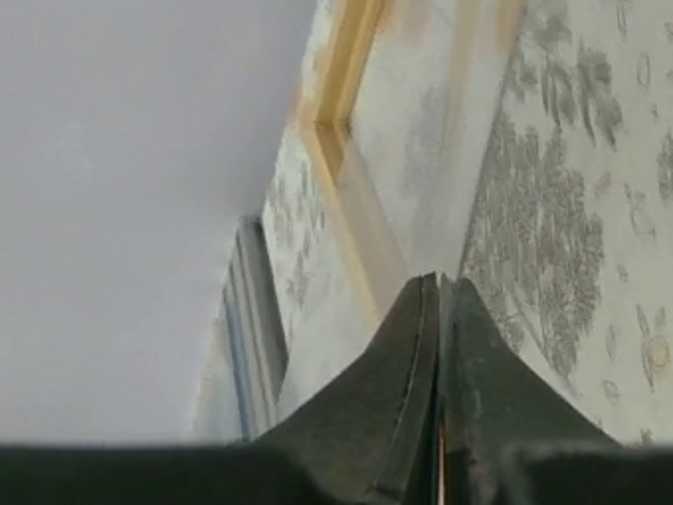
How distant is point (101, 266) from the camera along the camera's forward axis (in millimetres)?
690

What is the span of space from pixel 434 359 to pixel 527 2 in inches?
7.70

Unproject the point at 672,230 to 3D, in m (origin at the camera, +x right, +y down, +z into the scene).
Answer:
(0.079, -0.005, 0.193)

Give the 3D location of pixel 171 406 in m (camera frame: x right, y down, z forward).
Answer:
(-0.145, 0.137, 0.805)

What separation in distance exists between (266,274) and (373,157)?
22.6 cm

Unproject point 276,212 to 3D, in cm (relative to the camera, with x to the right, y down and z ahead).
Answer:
(-3.8, -2.7, 58.4)

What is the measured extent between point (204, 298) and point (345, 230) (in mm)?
337

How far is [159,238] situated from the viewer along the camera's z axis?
0.68 meters

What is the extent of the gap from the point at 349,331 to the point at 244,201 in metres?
0.28

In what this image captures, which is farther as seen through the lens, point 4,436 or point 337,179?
point 4,436

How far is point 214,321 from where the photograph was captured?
2.455 feet

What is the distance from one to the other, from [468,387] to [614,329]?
0.434ft

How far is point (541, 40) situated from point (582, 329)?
92 mm

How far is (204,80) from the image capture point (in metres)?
0.60

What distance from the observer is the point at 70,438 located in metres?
0.81

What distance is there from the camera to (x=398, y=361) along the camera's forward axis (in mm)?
104

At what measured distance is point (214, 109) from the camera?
24.23 inches

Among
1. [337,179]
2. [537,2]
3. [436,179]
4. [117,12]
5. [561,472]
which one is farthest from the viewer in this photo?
[117,12]

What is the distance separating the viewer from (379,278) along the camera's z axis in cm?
37.8

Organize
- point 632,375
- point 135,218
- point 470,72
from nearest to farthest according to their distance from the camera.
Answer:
point 632,375
point 470,72
point 135,218

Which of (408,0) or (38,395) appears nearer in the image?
(408,0)

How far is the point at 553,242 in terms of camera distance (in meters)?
0.24

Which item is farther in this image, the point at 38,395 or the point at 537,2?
the point at 38,395
